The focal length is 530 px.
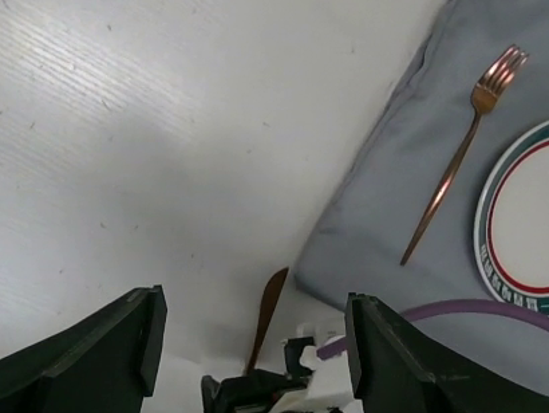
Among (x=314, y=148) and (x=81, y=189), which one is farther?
(x=314, y=148)

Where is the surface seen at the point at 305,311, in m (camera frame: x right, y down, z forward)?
(0.029, 0.096, 0.477)

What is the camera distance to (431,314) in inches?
19.89

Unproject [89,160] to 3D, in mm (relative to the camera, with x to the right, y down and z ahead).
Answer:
(-143, -35, 408)

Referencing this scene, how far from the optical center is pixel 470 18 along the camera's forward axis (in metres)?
0.461

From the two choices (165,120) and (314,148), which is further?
(314,148)

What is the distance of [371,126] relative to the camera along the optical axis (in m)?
0.462

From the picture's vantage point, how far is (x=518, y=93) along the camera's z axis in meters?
0.489

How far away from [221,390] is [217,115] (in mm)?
214

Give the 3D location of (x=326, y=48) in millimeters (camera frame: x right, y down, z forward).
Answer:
(42, -128, 441)

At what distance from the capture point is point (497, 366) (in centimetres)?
53.5

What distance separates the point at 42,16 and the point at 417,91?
0.304 m

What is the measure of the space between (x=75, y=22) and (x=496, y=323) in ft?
1.539

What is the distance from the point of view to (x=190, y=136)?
42.5 centimetres

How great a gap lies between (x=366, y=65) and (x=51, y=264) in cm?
30.5

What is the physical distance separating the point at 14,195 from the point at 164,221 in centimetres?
11.4

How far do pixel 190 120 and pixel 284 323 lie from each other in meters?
0.197

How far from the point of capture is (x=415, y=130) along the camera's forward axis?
18.53 inches

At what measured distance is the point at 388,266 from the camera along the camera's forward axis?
0.486 m

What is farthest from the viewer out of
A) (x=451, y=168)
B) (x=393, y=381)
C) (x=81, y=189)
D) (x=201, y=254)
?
(x=451, y=168)

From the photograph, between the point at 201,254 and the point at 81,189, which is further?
the point at 201,254

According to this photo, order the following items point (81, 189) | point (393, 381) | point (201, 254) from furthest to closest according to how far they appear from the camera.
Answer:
1. point (201, 254)
2. point (81, 189)
3. point (393, 381)

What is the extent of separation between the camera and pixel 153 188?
42.4cm
